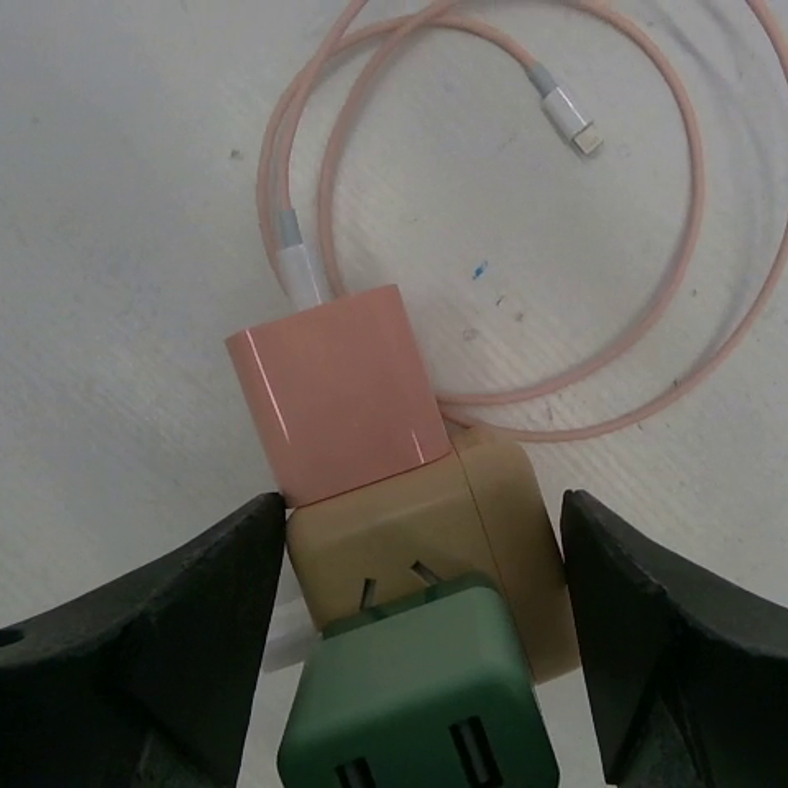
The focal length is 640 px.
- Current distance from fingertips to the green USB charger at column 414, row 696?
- 52mm.
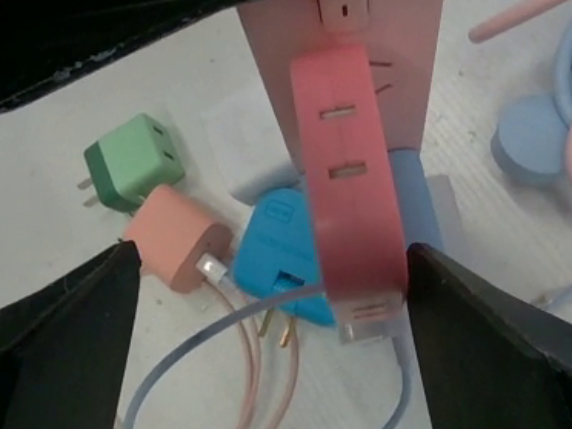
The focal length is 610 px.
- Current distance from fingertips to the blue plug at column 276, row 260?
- 147mm.
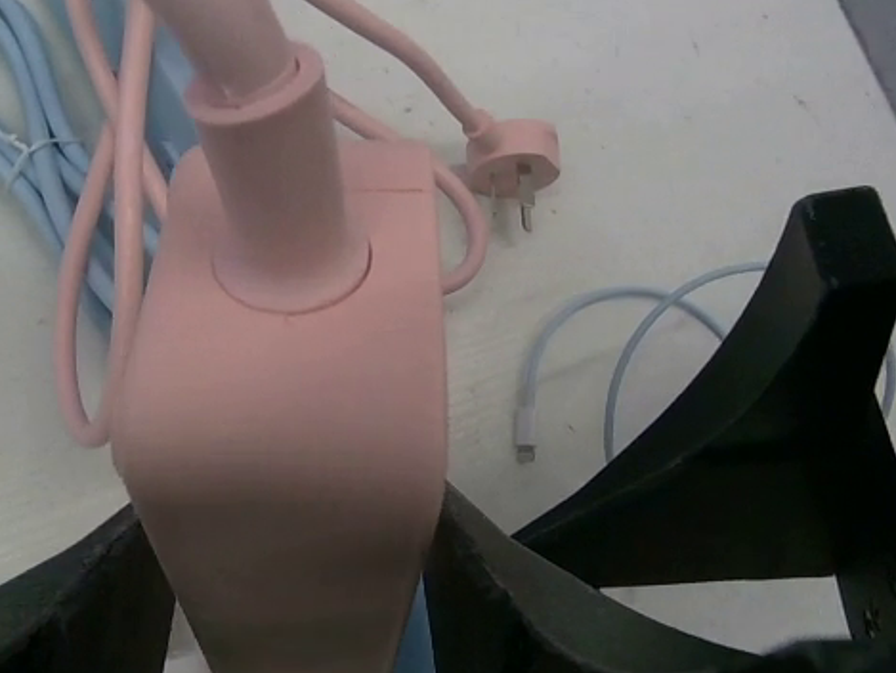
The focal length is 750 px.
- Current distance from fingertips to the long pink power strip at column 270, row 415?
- 78mm.
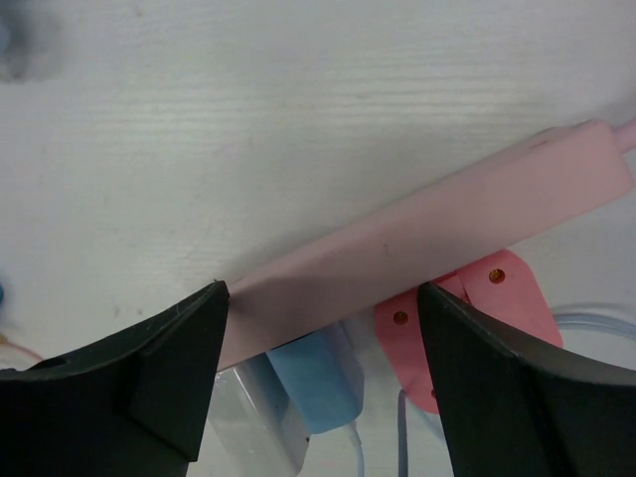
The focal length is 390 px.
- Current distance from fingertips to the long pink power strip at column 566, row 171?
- 94mm.
